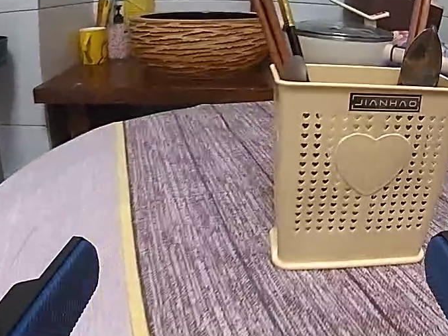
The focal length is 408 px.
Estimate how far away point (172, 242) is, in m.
0.34
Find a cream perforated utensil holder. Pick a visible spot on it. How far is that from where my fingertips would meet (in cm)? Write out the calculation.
Where the fingertips would meet: pixel (261, 226), depth: about 13.1 cm
Cream perforated utensil holder: pixel (365, 174), depth: about 28.8 cm
Ahead = object depth - fingertip depth = 28.8 - 13.1 = 15.7 cm
Right of the fingertips: about 7.5 cm
Down from the fingertips: about 0.5 cm
Straight-line distance = sqrt(ahead^2 + right^2 + down^2) = sqrt(15.7^2 + 7.5^2 + 0.5^2) = 17.4 cm
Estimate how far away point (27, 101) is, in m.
0.92
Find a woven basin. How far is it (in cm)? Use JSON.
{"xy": [200, 43], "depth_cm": 88.5}
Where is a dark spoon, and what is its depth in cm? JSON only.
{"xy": [419, 59], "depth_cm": 31.2}
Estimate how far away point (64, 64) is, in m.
1.04
